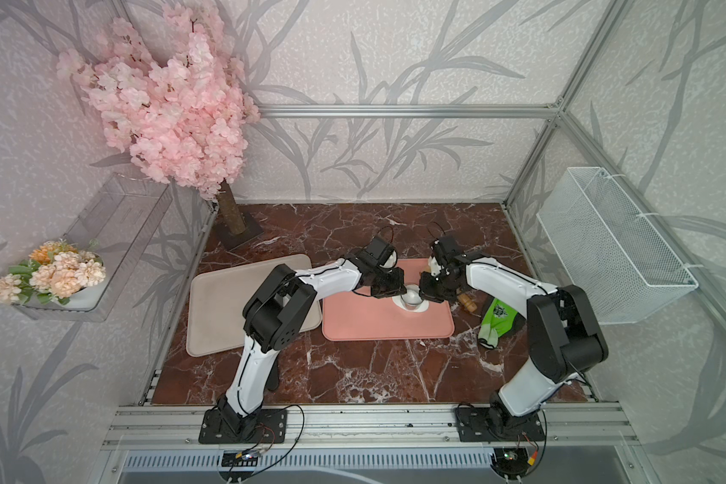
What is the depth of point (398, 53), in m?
0.863
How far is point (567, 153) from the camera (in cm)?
96.3
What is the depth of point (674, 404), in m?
0.650
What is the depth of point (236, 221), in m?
1.089
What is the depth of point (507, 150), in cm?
110.2
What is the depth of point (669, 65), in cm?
66.3
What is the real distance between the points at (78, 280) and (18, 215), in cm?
18.9
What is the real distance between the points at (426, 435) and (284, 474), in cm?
33.6
